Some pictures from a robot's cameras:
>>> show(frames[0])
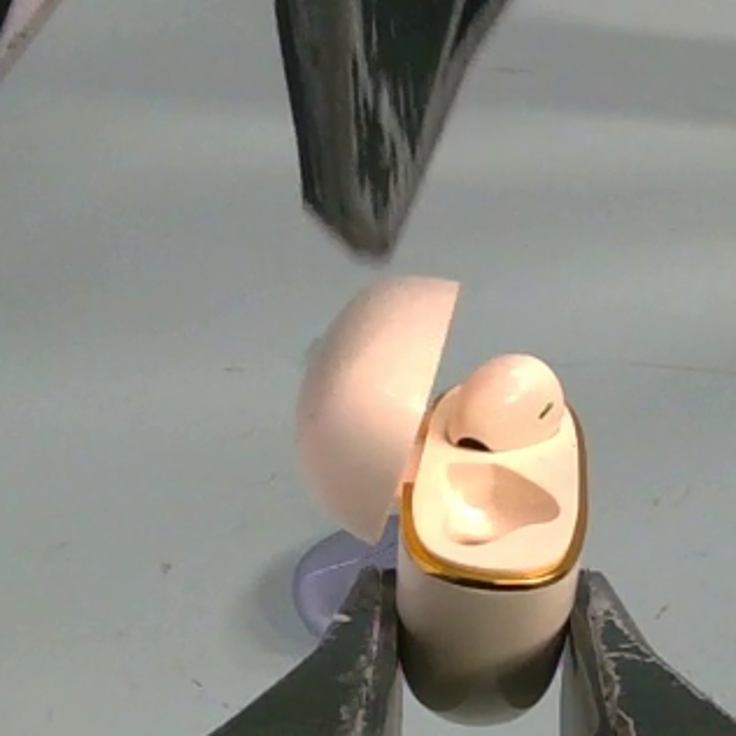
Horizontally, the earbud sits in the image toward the right.
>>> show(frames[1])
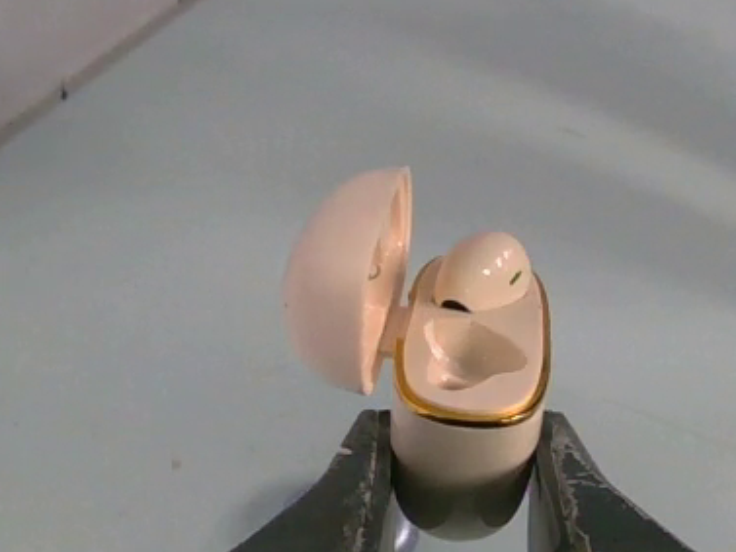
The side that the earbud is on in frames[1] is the right.
